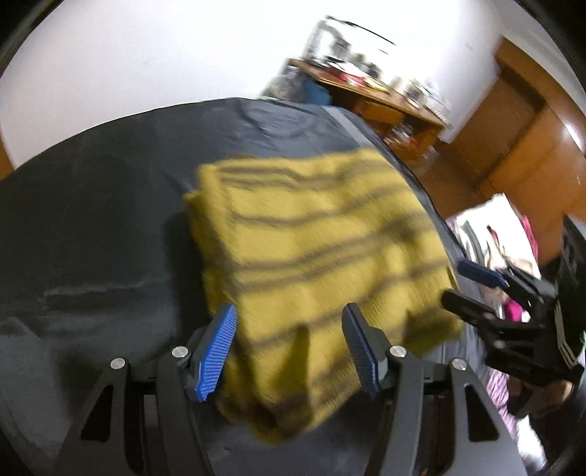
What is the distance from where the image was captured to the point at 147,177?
266 millimetres

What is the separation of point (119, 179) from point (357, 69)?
1.94 meters

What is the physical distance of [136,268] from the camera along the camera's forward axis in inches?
8.08

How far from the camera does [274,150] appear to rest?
14.24 inches

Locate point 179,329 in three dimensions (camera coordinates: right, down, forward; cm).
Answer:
(-10.8, 7.9, 19.1)

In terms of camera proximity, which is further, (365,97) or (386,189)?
(365,97)

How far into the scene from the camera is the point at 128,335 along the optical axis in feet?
0.56

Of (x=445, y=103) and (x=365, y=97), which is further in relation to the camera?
(x=445, y=103)

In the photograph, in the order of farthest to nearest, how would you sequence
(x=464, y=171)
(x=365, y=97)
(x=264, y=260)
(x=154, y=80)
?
(x=464, y=171)
(x=365, y=97)
(x=154, y=80)
(x=264, y=260)

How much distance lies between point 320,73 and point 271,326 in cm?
160.0

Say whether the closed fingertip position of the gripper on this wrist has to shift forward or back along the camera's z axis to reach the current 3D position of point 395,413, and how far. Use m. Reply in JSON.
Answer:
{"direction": "back", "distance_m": 0.085}

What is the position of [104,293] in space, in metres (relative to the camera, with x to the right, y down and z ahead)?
(-0.202, 0.048, 0.179)

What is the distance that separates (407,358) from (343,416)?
0.17m

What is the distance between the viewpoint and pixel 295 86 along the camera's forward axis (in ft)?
4.10

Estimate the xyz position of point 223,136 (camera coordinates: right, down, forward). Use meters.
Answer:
(-0.118, -0.199, 0.350)

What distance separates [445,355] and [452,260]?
0.606 ft

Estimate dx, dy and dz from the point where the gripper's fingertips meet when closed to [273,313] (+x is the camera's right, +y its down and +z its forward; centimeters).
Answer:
(-1.2, 1.1, 2.6)

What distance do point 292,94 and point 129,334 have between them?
5.373 feet

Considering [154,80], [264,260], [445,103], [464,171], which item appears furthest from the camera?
[464,171]

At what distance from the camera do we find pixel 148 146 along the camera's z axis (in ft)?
0.98

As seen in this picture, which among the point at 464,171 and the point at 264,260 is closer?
the point at 264,260

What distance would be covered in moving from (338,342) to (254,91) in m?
1.72

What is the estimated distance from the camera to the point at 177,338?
7.28 inches

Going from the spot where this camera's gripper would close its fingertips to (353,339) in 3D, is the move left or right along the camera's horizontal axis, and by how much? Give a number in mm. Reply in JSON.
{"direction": "right", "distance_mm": 29}

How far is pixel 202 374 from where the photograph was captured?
0.07 m

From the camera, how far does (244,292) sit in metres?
0.15

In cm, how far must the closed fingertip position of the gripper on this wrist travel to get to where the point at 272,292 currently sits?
3.7
